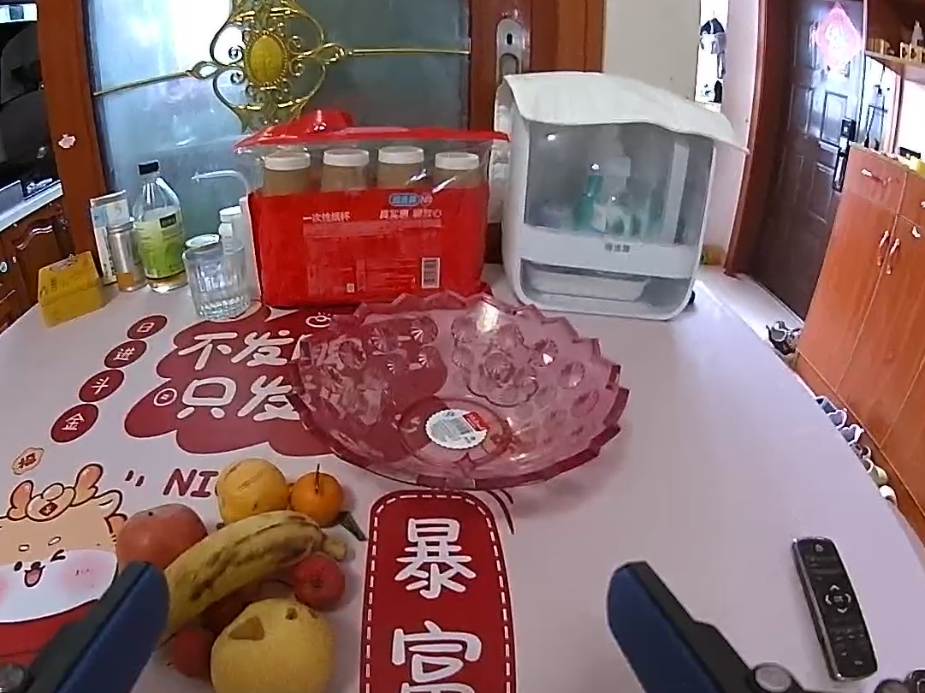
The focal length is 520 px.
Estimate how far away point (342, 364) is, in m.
0.47
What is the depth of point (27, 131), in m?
1.65
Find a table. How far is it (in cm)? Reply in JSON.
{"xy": [712, 440], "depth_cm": 44.3}
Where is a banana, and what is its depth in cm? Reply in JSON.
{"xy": [241, 559], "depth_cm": 28.9}
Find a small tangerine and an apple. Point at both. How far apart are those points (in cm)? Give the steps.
Small tangerine: at (320, 495), depth ≈ 36.5 cm
Apple: at (160, 534), depth ≈ 30.7 cm
Gap across the image ≈ 10.0 cm
Depth gap = 36.5 − 30.7 = 5.8 cm
Straight-line distance = √(gap across the image² + depth gap²) = √(10.0² + 5.8²) = 11.6 cm
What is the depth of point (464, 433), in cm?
45.6
